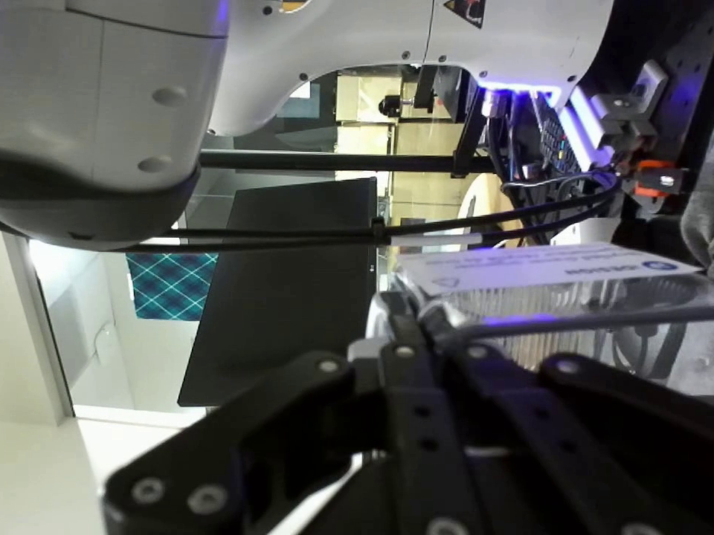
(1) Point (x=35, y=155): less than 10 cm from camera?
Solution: No.
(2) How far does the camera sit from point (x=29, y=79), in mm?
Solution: 274 mm.
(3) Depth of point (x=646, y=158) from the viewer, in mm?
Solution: 477 mm.
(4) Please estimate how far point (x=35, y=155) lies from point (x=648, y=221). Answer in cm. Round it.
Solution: 47 cm.
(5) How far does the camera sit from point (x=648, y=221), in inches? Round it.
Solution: 19 in.
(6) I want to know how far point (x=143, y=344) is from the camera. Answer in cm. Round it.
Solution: 383 cm.
